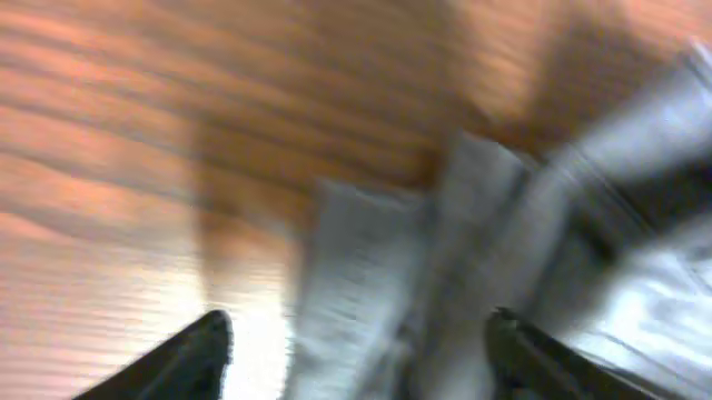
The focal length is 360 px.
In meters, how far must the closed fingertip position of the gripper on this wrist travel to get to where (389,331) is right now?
0.048

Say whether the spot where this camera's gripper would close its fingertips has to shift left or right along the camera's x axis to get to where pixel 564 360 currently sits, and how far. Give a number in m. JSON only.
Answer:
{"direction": "right", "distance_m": 0.040}

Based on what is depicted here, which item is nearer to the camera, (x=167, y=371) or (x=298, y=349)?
(x=167, y=371)

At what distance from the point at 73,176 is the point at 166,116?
0.035 m

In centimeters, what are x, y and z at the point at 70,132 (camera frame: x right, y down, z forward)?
(-9.3, -2.2, 11.5)

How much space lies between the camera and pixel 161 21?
0.389 ft

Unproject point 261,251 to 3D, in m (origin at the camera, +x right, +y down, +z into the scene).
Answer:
(-0.035, 0.019, 0.132)

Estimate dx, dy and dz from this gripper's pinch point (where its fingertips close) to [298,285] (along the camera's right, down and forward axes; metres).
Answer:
(-0.021, -0.002, 0.041)

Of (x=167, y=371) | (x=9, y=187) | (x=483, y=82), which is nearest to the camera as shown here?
(x=167, y=371)

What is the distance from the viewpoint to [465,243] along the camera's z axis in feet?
0.456

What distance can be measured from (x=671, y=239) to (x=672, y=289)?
24 millimetres

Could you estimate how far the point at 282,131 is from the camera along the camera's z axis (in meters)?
0.130

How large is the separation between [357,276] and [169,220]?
0.069 m

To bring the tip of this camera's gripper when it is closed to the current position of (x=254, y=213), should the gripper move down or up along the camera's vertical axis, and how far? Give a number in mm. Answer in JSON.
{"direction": "up", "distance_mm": 29}

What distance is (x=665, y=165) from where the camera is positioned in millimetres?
154

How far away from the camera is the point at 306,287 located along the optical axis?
137 mm

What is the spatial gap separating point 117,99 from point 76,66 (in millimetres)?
15

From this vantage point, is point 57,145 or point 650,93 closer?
point 57,145

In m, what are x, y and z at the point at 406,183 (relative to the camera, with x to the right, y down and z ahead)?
(0.019, -0.007, 0.142)

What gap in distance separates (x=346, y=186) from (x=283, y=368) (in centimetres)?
7.4

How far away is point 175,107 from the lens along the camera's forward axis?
122 mm

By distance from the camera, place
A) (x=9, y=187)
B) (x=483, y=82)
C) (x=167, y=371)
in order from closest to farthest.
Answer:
(x=167, y=371) < (x=9, y=187) < (x=483, y=82)

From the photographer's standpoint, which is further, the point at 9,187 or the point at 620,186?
the point at 620,186

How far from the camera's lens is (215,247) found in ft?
0.421

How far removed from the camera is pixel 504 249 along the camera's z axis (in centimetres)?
14.1

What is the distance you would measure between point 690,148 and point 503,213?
93mm

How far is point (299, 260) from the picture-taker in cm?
13.5
